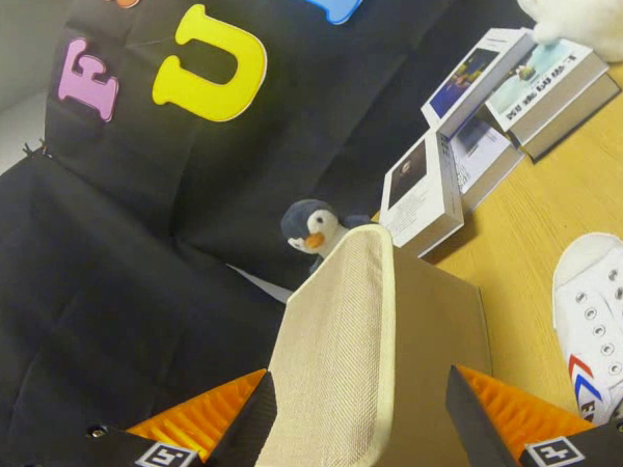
more remote of the penguin toy at column 316, row 228 and pixel column 481, row 76: penguin toy at column 316, row 228
nearest pick (pixel column 187, row 415, pixel column 212, row 366): pixel column 187, row 415
farthest of pixel column 576, row 79 and pixel column 232, row 87: pixel column 232, row 87
camera range to pixel column 353, row 188 (cm): 98.2
pixel column 208, row 56 depth estimate (cm): 76.7
